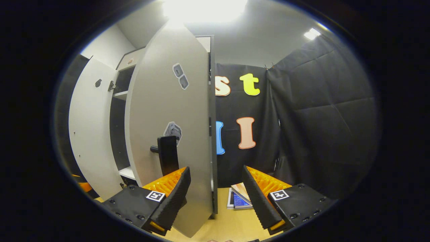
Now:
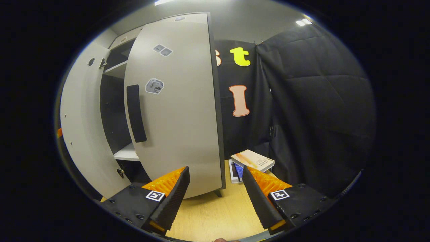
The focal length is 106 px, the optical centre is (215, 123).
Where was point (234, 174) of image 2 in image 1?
[231, 202]
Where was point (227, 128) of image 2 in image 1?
[231, 159]
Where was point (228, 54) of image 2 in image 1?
[238, 81]
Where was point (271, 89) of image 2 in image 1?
[279, 121]
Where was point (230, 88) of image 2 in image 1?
[238, 120]
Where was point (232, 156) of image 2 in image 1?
[232, 186]
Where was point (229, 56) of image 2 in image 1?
[238, 85]
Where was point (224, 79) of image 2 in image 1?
[232, 110]
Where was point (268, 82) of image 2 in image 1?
[277, 112]
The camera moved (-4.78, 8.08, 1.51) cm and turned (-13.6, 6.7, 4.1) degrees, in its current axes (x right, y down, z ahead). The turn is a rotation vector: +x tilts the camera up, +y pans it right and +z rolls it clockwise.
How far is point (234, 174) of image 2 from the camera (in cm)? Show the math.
In image 1: (231, 202)
Lens distortion: too large to triangulate
Depth: about 56.6 cm
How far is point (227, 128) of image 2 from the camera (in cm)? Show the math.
In image 1: (231, 159)
Lens distortion: too large to triangulate
Depth: about 82.8 cm
